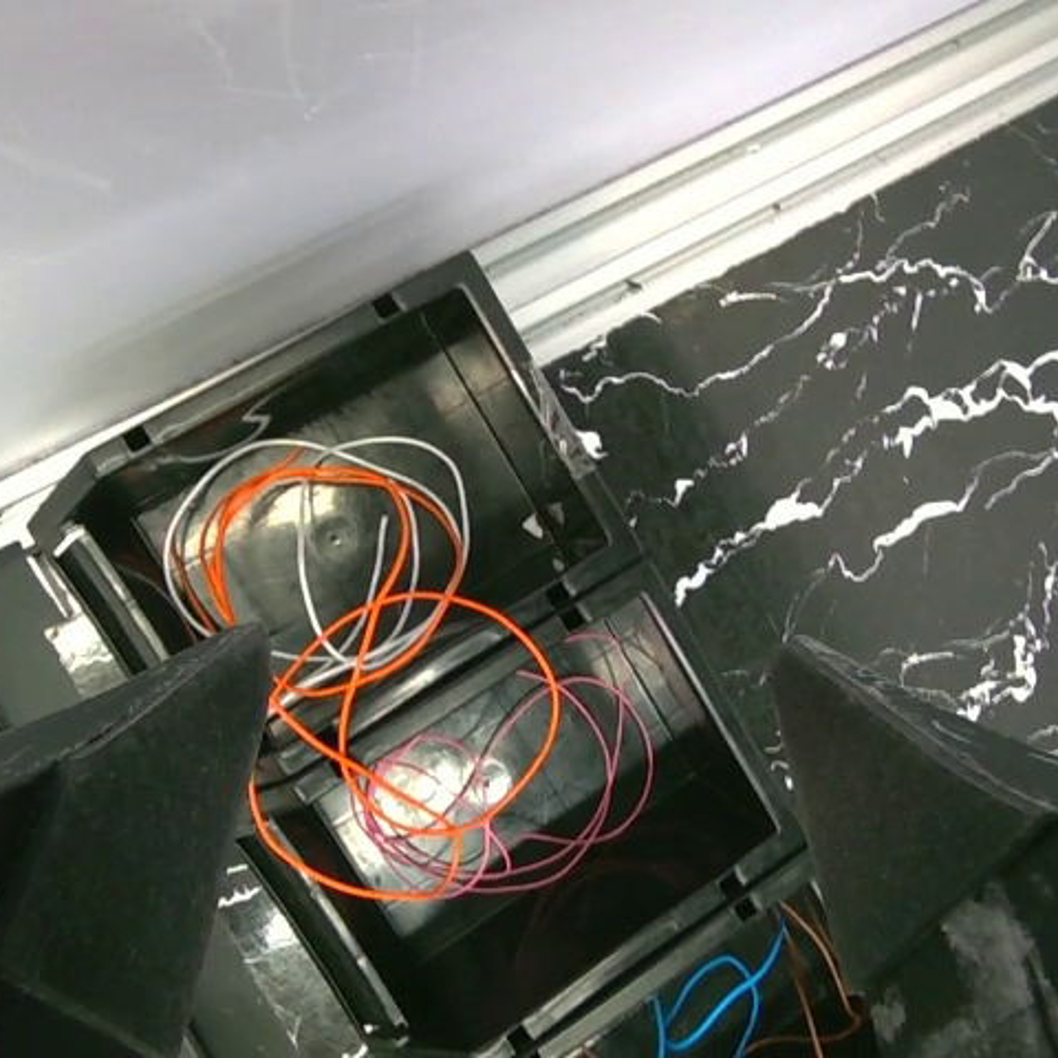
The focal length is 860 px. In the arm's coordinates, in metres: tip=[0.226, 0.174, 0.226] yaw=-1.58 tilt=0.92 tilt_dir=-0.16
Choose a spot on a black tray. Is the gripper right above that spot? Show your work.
Black tray: pixel (461, 975)
Where the gripper would land: (443, 610)
Gap right in the picture ≈ 0.014 m
Gap up in the picture ≈ -0.146 m
Picture right, in the arm's axes = (cos(yaw), sin(yaw)) = (cos(-1.58), sin(-1.58)) = (-0.009, -1.000)
Picture up, in the arm's axes = (-sin(yaw), cos(yaw)) = (1.000, -0.009)
Move = gap right × picture right + gap up × picture up = 0.014 × (-0.009, -1.000) + (-0.146) × (1.000, -0.009) = (-0.146, -0.013) m
New position = tip + move = (0.226, 0.174) + (-0.146, -0.013) = (0.080, 0.161) m
Distance to move = √((-0.146)² + (-0.013)²) = 0.147 m
Lined up (within 0.02 m)? 0.147 ≥ 0.02, so no
